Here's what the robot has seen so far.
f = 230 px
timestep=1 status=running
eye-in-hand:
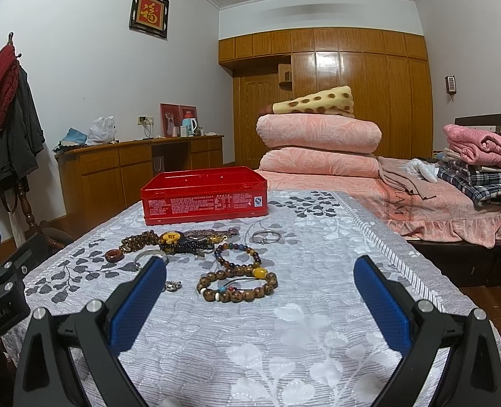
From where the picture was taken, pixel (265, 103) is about 384.6 centimetres away.
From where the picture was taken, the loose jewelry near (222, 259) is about 28.0 centimetres away.
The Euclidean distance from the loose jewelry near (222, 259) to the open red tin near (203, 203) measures 16.0 centimetres.
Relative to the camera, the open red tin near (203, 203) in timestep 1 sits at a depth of 41.5 centimetres.
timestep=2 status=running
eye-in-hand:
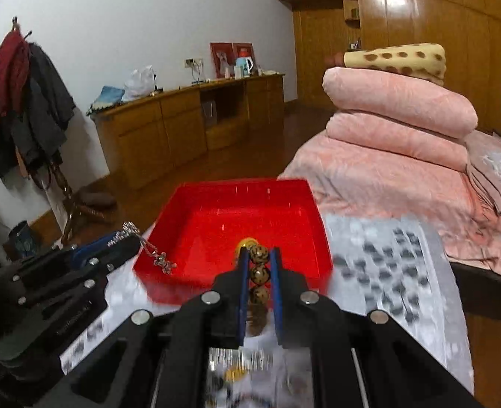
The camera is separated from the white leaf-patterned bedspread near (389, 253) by 31.4 centimetres.
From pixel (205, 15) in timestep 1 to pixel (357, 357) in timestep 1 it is 429.5 centimetres.
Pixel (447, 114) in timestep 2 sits 52.4 centimetres from the camera.
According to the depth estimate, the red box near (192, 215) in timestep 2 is 45.7 centimetres from the camera.
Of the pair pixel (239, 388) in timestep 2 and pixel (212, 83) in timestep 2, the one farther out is pixel (212, 83) in timestep 2.
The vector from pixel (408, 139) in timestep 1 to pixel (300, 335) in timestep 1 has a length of 363.9 centimetres.
